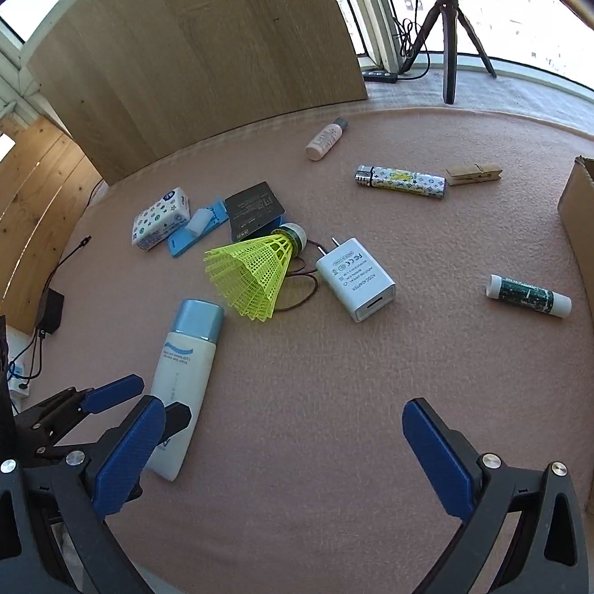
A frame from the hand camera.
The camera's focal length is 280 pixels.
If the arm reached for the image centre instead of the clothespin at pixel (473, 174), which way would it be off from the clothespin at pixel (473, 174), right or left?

Left

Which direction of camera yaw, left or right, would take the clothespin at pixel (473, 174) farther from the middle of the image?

Left

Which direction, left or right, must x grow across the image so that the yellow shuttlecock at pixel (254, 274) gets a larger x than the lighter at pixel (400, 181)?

Left

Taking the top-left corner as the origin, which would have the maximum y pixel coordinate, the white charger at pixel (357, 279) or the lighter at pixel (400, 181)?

The white charger

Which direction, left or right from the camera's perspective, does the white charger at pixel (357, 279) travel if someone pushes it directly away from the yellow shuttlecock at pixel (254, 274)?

Right

